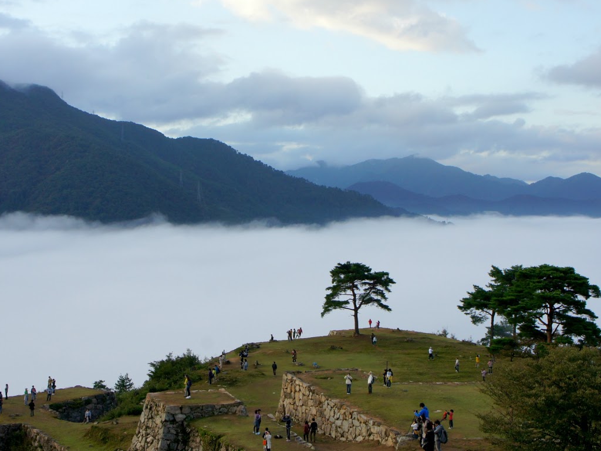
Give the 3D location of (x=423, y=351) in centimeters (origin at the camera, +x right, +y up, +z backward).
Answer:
(1013, -1044, -5111)

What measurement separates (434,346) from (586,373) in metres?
35.8

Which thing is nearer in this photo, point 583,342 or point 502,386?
point 502,386

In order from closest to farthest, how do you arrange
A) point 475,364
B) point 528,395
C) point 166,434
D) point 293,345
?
point 528,395, point 166,434, point 475,364, point 293,345

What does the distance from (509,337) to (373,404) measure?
19.1m

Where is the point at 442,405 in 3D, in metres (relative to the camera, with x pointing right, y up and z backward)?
(6.33, -8.05, -27.67)

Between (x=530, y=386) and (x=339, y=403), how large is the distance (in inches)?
450

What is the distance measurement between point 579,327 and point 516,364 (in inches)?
869

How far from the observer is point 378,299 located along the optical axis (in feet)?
202

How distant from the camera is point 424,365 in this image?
43.2 meters

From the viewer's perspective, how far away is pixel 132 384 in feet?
222

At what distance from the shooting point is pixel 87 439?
3336 cm

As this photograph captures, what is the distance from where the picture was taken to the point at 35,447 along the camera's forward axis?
33.9 m

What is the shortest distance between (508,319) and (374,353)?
12539 mm

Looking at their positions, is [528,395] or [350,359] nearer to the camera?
[528,395]

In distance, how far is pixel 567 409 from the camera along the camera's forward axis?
1788cm

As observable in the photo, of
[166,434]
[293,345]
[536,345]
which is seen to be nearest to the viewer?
[166,434]

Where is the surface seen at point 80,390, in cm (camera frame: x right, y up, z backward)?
(-1741, -1309, -4780)

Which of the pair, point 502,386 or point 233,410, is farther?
point 233,410

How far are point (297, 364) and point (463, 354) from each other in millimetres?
13209

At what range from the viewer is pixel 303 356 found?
5139 centimetres

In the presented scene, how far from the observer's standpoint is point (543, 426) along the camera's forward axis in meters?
18.0

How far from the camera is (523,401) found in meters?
18.7
